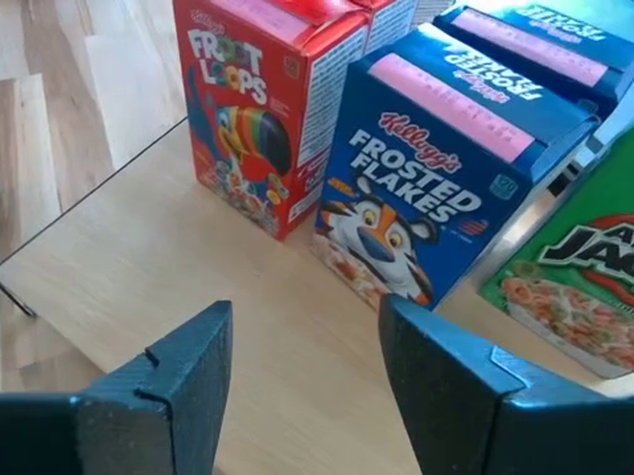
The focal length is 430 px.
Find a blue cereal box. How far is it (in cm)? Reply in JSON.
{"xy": [455, 139], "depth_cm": 13.1}
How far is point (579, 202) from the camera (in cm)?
16.3
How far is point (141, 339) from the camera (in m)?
0.215
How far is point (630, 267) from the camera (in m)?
0.164
